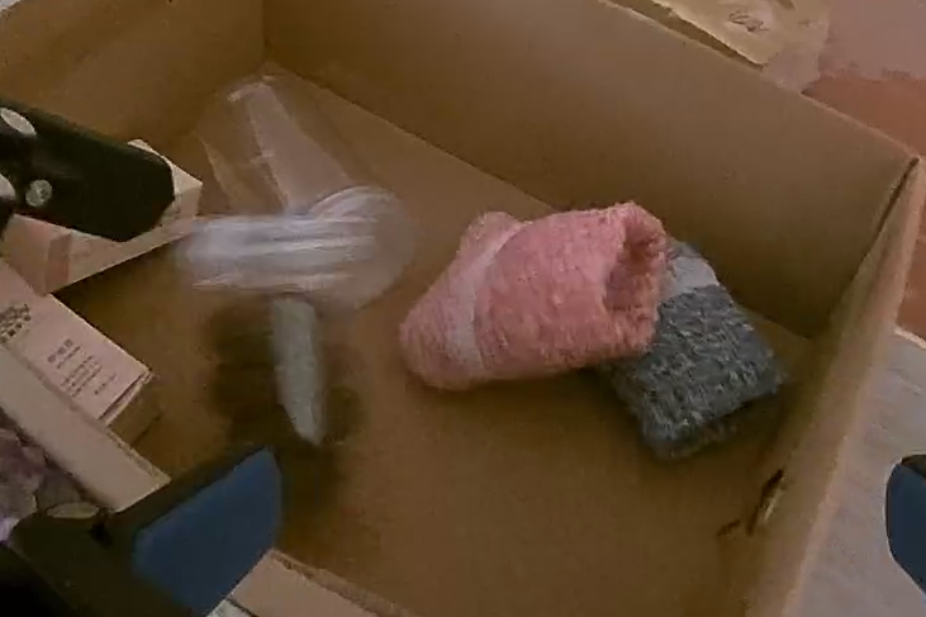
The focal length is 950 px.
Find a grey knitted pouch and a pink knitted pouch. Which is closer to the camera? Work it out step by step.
Grey knitted pouch: pixel (702, 373), depth ≈ 31.9 cm
Pink knitted pouch: pixel (537, 297), depth ≈ 28.9 cm
Comparison: 28.9 < 31.9
Closer: pink knitted pouch
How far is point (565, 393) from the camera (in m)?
0.341
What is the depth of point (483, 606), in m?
0.282
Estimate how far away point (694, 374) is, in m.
0.318
